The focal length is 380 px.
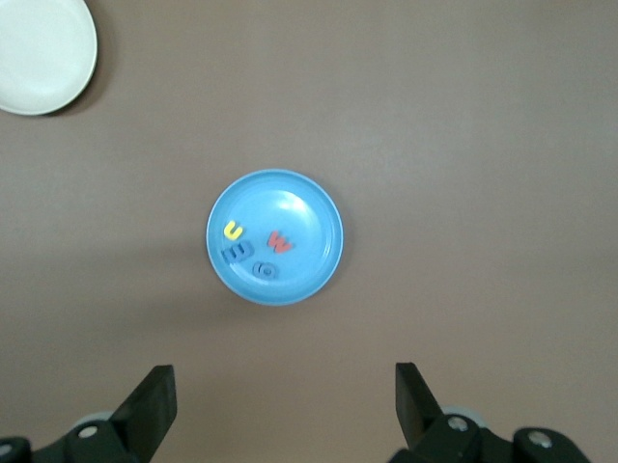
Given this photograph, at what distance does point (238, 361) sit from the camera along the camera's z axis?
584 mm

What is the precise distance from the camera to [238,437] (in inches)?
23.49

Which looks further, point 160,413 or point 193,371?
point 193,371

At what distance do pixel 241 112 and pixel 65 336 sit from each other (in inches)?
17.42

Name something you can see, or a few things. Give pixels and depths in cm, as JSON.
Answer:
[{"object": "blue round plate", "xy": [309, 207], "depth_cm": 55.2}]

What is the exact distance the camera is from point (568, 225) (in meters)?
0.563

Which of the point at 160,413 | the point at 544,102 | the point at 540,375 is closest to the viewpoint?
the point at 160,413

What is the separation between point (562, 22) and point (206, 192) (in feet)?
1.878

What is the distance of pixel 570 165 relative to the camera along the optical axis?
553 mm

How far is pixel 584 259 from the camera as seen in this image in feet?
1.865

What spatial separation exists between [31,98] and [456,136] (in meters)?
0.619

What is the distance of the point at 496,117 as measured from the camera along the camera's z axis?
54.6cm

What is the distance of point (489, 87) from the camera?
1.778 feet

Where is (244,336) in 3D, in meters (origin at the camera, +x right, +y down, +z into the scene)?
(-0.103, 0.160, 0.579)

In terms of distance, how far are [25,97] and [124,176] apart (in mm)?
173

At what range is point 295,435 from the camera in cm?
59.7

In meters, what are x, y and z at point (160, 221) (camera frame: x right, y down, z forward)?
(-0.226, -0.018, 0.561)

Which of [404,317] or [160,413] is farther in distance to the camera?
[404,317]
